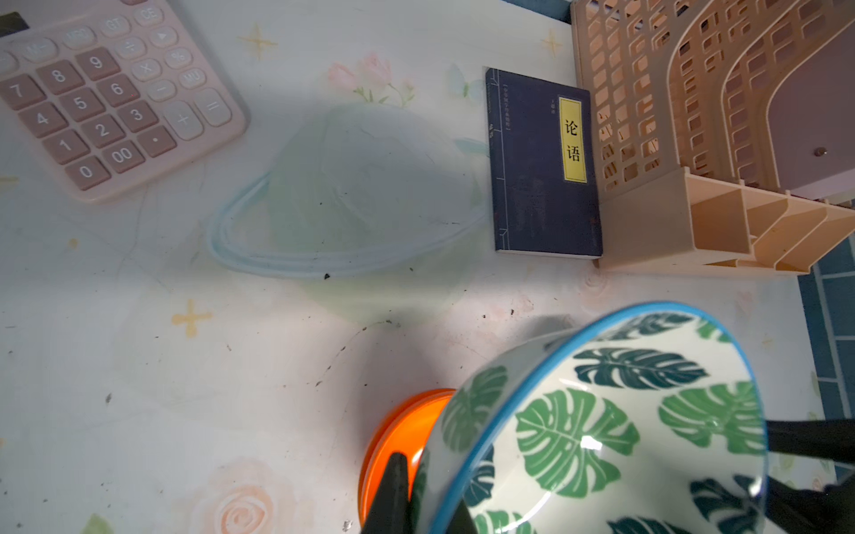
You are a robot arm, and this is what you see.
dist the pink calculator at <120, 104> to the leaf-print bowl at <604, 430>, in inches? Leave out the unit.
13.1
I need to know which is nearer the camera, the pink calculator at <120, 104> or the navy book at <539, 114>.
pink calculator
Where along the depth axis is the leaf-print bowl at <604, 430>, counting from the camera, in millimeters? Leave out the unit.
139
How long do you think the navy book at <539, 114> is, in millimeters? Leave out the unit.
185
